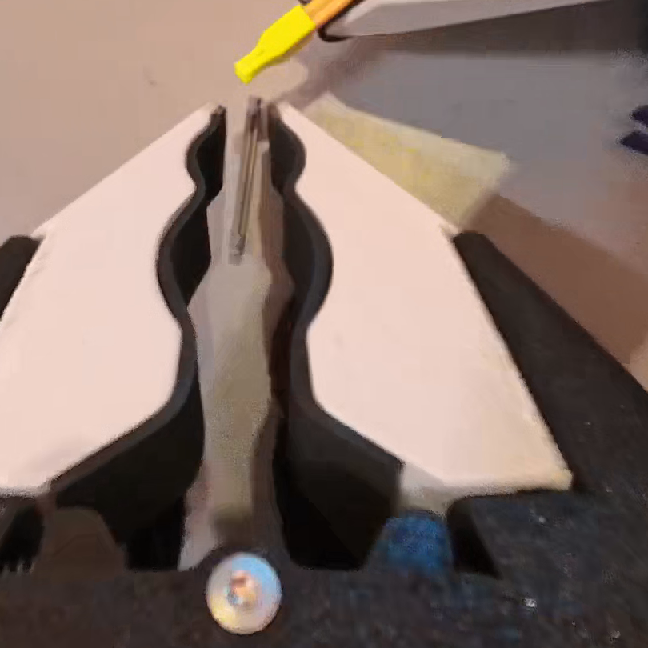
**From where this photo was taken, how far away is pixel x=32, y=605? (Unit: cm) Number only.**
5.5

**From where this photo was taken, how far away is pixel x=260, y=186? (Unit: cm) Number only.**
16.3

**From where this photo was taken, how far away is pixel x=490, y=154? (Unit: cm) Number only.**
16.6

**From where this photo was taken, how far away is pixel x=118, y=384? (Unit: cm) Number only.**
7.4

**From where this photo was taken, how far away is pixel x=249, y=143? (Unit: cm) Number only.**
16.3

